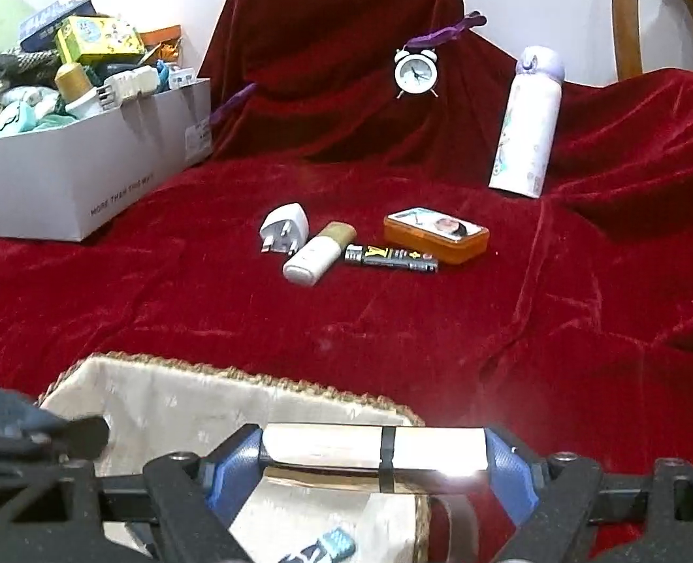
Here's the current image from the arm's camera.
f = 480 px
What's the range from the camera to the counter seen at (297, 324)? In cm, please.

34.7 centimeters

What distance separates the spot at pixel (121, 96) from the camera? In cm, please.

44.7 centimeters

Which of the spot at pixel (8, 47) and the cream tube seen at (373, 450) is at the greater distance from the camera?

the spot at pixel (8, 47)

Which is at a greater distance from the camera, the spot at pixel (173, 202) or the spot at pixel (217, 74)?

the spot at pixel (217, 74)

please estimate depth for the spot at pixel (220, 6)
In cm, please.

59.5 centimeters

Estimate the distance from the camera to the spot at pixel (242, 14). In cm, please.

55.2 centimeters

